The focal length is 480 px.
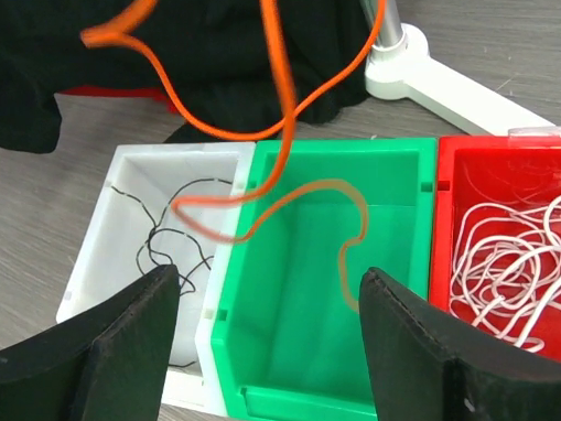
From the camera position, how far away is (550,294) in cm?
26.8

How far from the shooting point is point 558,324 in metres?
0.294

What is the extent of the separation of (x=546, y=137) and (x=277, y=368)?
22.7 centimetres

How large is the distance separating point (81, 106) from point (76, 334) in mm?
510

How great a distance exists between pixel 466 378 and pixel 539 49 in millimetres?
399

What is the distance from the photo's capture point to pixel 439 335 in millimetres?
89

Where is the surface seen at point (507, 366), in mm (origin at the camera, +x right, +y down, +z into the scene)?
(34, 23, 70)

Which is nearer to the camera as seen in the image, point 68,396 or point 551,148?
point 68,396

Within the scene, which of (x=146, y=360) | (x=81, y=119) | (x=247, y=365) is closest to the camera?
(x=146, y=360)

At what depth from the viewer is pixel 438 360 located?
0.078 metres

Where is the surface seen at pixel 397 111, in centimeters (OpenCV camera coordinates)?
(9.8, -8.2, 40.2)

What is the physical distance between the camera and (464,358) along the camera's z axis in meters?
0.075

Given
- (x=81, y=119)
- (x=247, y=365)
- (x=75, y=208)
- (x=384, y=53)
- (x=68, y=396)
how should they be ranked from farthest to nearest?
1. (x=81, y=119)
2. (x=75, y=208)
3. (x=384, y=53)
4. (x=247, y=365)
5. (x=68, y=396)

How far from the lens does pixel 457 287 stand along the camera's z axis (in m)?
0.313

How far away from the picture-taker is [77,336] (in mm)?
87

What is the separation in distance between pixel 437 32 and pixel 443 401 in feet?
1.358

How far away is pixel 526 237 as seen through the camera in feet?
1.039

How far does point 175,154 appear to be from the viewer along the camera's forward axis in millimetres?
357

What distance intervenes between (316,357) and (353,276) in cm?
6.4

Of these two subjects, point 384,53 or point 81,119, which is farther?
point 81,119

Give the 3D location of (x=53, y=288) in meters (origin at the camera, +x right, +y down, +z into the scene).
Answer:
(-0.211, 0.072, 0.438)

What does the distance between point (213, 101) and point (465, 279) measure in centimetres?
25.3

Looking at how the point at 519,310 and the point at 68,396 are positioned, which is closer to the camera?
the point at 68,396
